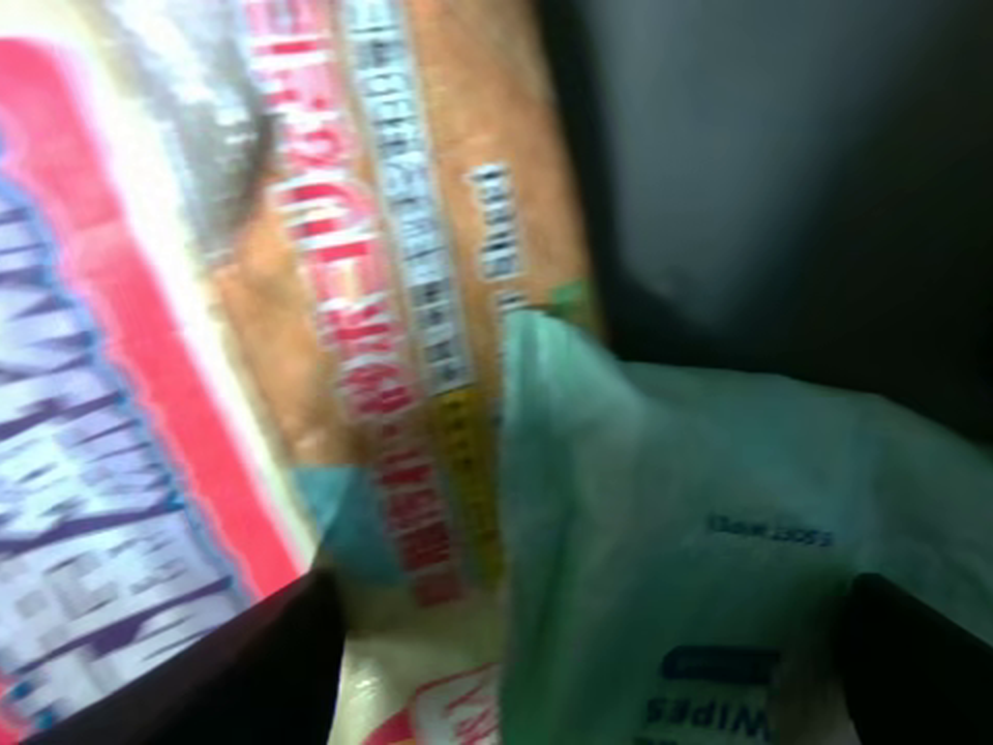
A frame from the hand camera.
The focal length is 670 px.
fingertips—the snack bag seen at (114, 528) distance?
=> About 59mm from the snack bag seen at (114, 528).
